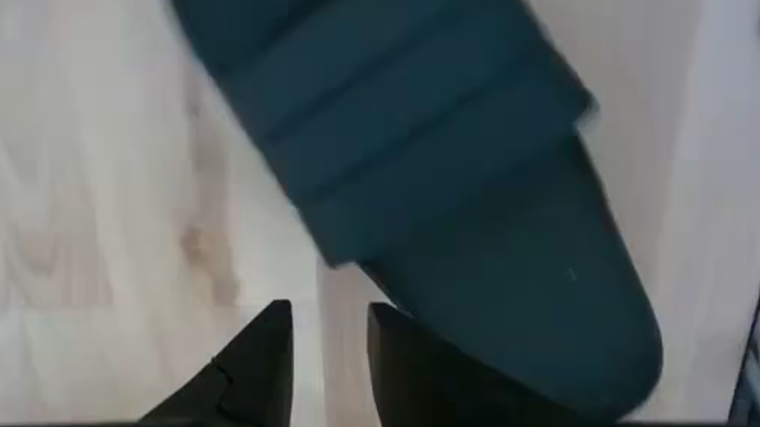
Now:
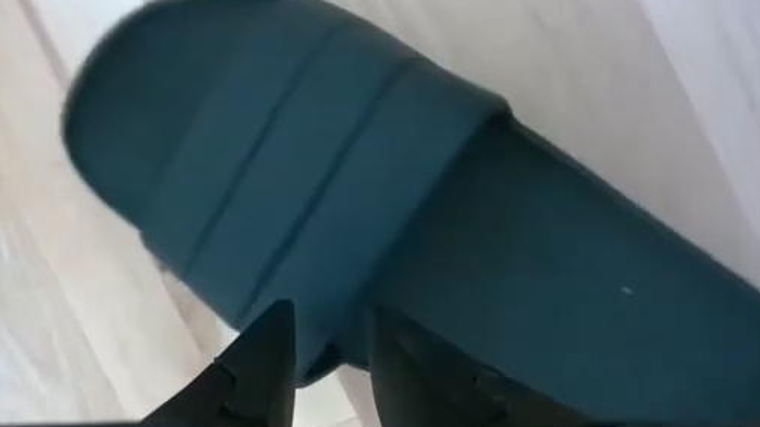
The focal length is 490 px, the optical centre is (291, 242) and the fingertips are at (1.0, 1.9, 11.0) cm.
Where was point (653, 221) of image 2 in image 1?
[614, 228]
